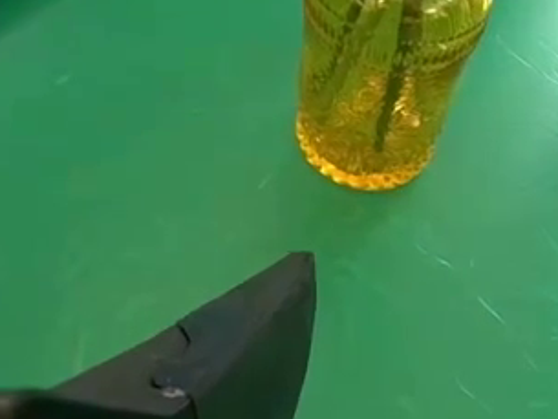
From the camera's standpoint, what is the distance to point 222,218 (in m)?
0.249

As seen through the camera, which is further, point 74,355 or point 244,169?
point 244,169

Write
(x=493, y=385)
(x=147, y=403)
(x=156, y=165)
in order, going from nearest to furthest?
(x=147, y=403)
(x=493, y=385)
(x=156, y=165)

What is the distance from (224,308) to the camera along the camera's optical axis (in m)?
0.083

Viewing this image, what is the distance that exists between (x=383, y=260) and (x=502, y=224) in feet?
0.191

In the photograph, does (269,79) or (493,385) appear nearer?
(493,385)

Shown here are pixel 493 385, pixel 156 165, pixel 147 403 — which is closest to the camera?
pixel 147 403

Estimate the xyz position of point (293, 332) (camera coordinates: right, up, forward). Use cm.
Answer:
(0.3, -1.9, 9.2)

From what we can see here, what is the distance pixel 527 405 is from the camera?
21.4 centimetres

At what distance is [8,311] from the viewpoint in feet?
0.755

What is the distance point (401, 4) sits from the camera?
17.7 cm

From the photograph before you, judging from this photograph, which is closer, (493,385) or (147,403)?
(147,403)

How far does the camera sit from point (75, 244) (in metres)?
0.242

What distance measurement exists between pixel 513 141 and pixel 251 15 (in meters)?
0.149

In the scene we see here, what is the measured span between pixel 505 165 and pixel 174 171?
0.150m

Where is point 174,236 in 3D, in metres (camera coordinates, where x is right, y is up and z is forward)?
(-0.039, -0.010, 0.245)

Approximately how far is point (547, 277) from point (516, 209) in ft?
0.112

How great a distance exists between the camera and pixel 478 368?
0.221 metres

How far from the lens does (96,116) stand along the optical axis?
0.899ft

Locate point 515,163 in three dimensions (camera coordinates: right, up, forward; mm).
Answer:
(113, 22, 268)

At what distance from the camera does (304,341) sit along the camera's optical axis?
0.324ft

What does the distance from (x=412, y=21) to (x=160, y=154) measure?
0.423 feet
